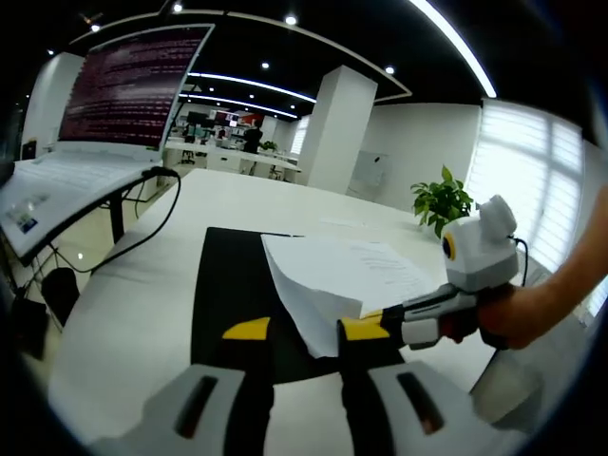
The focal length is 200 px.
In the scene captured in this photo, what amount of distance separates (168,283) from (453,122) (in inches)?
135.09

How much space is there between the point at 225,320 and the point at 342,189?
3.19 meters

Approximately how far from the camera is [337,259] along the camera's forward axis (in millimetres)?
387

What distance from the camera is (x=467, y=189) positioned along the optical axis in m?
1.92

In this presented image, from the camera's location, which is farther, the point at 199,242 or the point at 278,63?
the point at 278,63

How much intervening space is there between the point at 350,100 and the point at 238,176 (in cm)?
254.6

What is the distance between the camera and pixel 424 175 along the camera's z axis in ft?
8.44

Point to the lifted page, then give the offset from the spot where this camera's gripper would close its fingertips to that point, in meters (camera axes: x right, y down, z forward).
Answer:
(333, 276), offset (0.044, 0.025, 0.212)

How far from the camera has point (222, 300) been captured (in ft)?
0.71

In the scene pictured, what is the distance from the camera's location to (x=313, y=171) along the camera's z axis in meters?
2.88

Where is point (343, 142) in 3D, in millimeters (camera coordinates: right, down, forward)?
(583, -1319, 2848)

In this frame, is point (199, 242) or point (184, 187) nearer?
point (199, 242)

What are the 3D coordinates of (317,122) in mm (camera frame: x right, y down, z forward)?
(192, -1668, 2846)

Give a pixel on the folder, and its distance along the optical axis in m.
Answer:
(227, 286), 0.242 m

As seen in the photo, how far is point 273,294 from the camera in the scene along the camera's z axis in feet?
0.83

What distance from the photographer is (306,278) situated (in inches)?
12.04

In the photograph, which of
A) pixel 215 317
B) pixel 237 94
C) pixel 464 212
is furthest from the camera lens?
pixel 237 94

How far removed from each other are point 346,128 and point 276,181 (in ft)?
7.40

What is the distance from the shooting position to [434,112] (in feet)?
7.73
